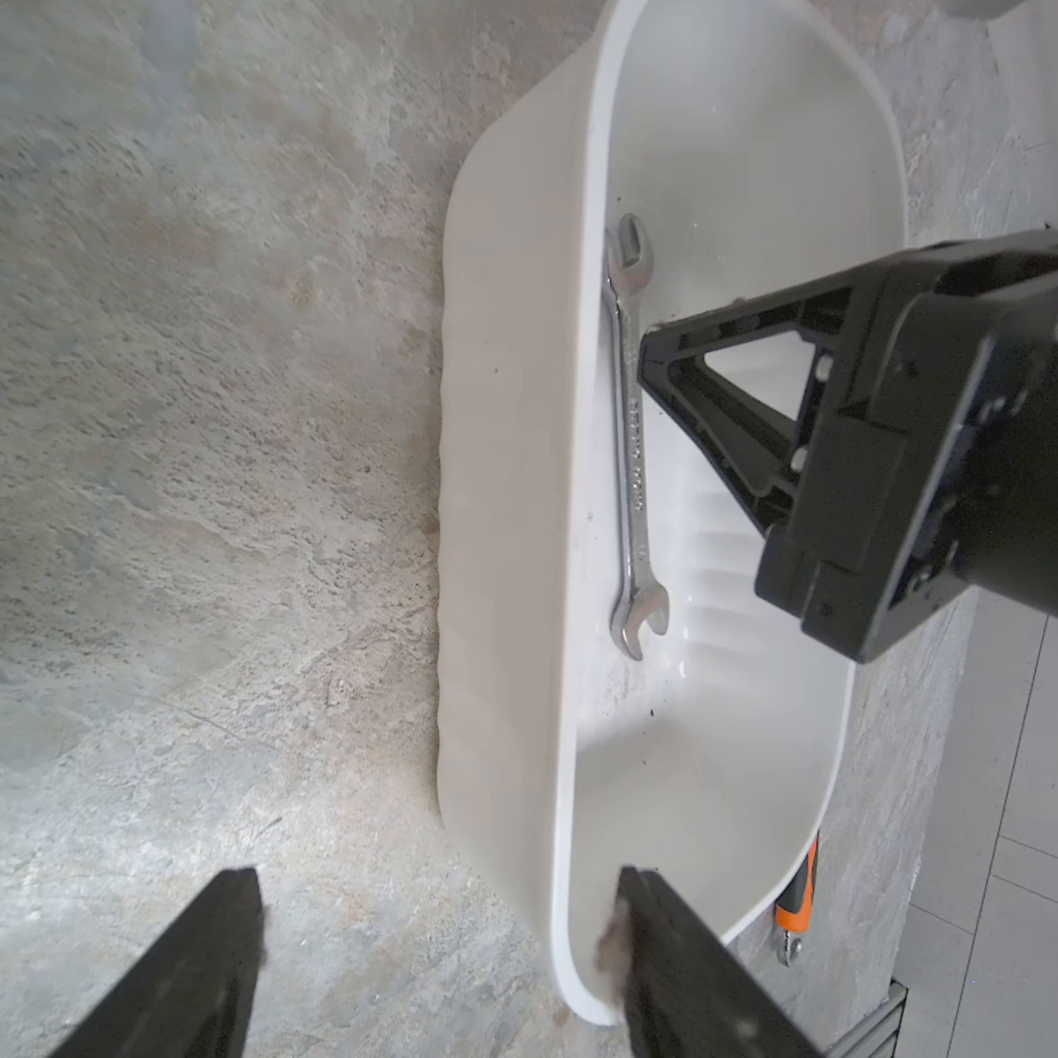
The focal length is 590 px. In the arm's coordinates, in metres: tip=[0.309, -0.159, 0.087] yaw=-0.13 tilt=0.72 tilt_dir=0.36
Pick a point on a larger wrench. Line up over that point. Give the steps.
Larger wrench: at (644, 604)
Going straight down, the gripper lands at: (271, 720)
Error right in the picture: about 0.143 m
Error up in the picture: about 0.010 m
Picture right, in the arm's axes = (cos(yaw), sin(yaw)) = (cos(-0.13), sin(-0.13)) = (0.992, -0.130)
Picture up, in the arm's axes = (-sin(yaw), cos(yaw)) = (0.130, 0.992)
Move = error right * picture right + error up * picture up = 0.143 * (0.992, -0.130) + 0.010 * (0.130, 0.992) = (0.143, -0.009) m
Target = tip + move = (0.309, -0.159) + (0.143, -0.009) = (0.452, -0.168) m
Length of the move = sqrt(0.143^2 + (-0.009)^2) = 0.143 m
Lined up before the move (within 0.02 m)? 0.143 >= 0.02, so no
